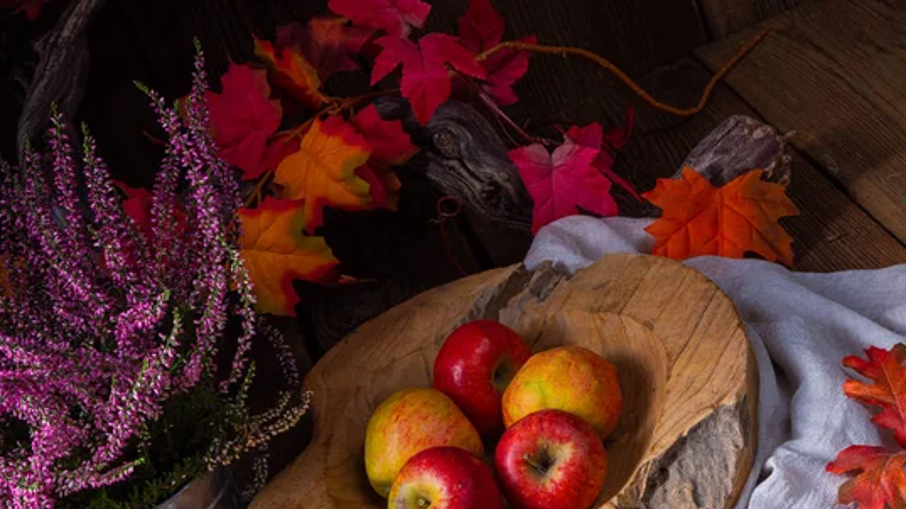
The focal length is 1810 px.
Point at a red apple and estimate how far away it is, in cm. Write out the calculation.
Position in the image: (444, 503)
Edges: (390, 503), (501, 503)
Size in the image = 501 − 390 = 111 px
Physical size ≈ 7.2 cm
Distance = focal length × physical size ÷ size in the image = 1810 × 7.2 ÷ 111 = 117.4 cm
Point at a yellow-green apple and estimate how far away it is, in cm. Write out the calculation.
Position in the image: (412, 432)
Edges: (365, 455), (461, 412)
Size in the image = √((461 − 365)² + (455 − 412)²) = 105 px
Physical size ≈ 7.2 cm
Distance = focal length × physical size ÷ size in the image = 1810 × 7.2 ÷ 105 = 124.1 cm
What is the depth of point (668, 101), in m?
1.638
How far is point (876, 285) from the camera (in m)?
1.346
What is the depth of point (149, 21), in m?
1.540
